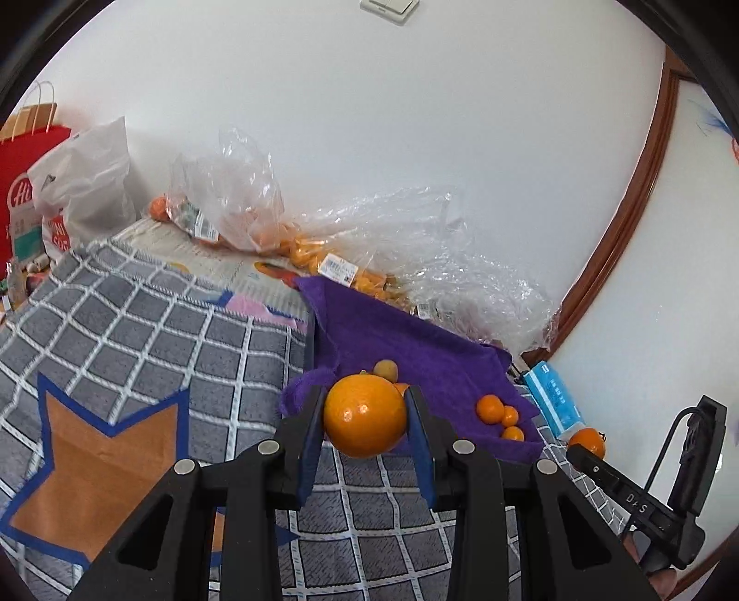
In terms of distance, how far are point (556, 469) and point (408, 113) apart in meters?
0.52

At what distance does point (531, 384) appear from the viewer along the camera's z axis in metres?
0.49

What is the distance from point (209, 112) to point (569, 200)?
785mm

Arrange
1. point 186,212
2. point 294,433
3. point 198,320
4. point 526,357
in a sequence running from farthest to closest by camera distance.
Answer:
point 526,357, point 186,212, point 198,320, point 294,433

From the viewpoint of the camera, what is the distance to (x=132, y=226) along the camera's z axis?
0.28 metres

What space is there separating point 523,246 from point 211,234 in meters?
0.62

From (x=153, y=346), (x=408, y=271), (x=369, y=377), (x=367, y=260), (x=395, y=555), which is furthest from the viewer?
(x=408, y=271)

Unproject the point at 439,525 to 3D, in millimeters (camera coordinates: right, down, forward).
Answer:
(61, 168, 183)

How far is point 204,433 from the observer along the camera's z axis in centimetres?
15.6

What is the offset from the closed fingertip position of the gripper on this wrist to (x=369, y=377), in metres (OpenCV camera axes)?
(0.002, -0.013, -0.021)

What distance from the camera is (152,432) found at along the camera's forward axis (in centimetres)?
13.2

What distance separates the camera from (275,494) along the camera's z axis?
63 mm

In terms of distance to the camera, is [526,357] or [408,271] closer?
[408,271]

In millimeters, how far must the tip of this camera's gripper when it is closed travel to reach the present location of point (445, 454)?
62

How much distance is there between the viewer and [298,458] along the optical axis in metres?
0.07

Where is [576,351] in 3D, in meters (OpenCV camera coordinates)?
(0.591, 0.083, 0.627)

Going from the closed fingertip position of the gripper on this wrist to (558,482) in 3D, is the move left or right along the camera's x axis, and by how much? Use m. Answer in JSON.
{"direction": "right", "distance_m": 0.054}

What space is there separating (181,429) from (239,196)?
234 millimetres

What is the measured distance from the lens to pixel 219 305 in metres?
0.26

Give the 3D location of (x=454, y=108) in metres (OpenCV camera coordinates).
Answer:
(0.163, -0.385, 0.387)

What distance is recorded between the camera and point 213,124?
345mm

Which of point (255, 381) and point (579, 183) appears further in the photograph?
point (579, 183)

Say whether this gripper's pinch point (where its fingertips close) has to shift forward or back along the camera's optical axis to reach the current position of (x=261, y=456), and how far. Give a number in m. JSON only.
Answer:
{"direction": "back", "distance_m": 0.060}

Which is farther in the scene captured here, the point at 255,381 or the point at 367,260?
the point at 367,260

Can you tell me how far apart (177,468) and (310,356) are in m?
0.18

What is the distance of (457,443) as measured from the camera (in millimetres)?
78

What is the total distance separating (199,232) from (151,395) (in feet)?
0.77
